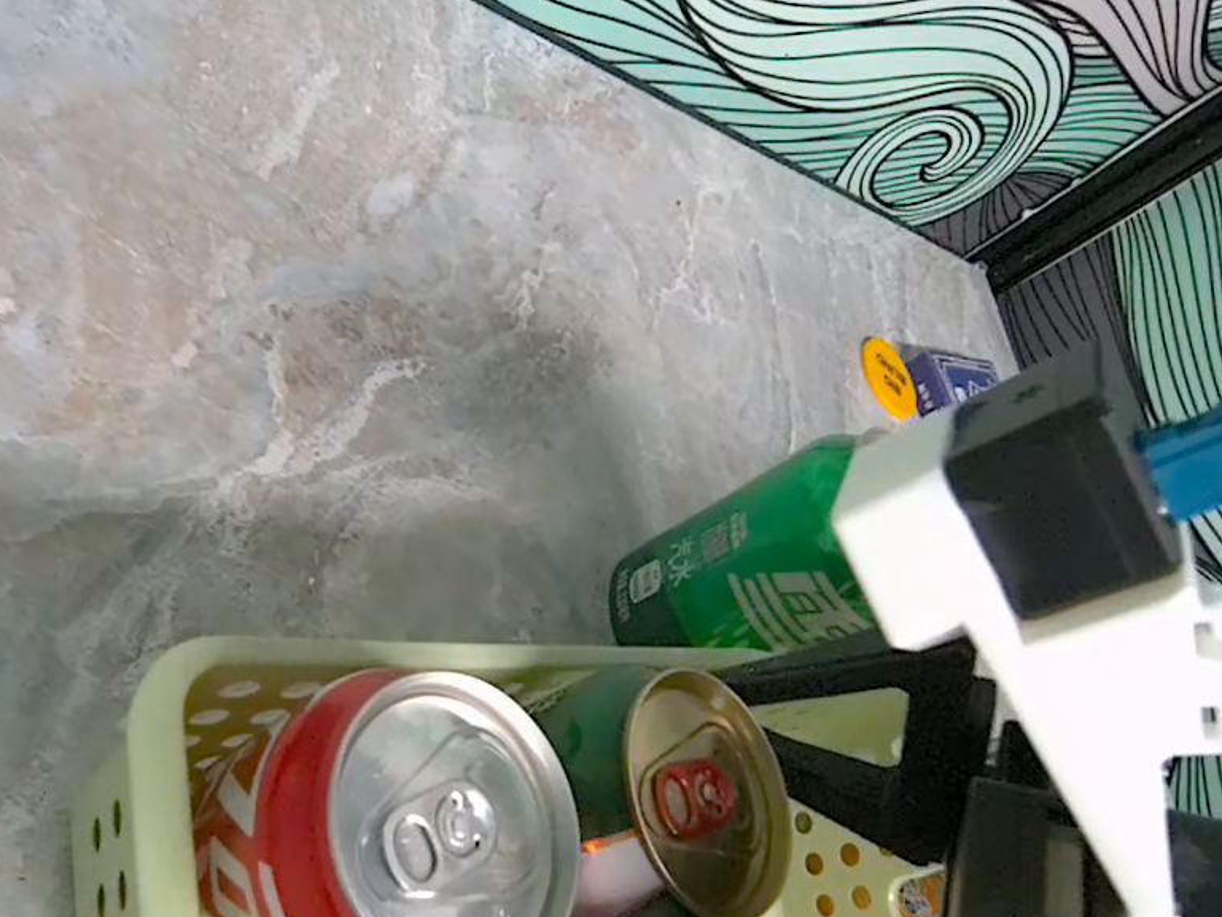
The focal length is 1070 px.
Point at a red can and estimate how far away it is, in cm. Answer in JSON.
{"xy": [390, 822], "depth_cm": 18.3}
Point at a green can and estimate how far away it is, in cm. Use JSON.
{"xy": [665, 757], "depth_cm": 23.0}
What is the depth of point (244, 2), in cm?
40.5
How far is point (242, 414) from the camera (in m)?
0.341
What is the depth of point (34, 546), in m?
0.284
